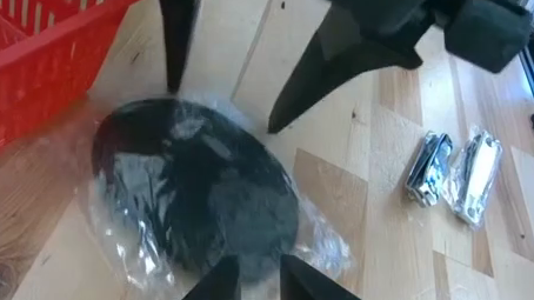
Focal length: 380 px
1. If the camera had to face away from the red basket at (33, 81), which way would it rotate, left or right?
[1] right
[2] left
1
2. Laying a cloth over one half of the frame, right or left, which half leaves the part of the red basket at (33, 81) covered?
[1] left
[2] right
1
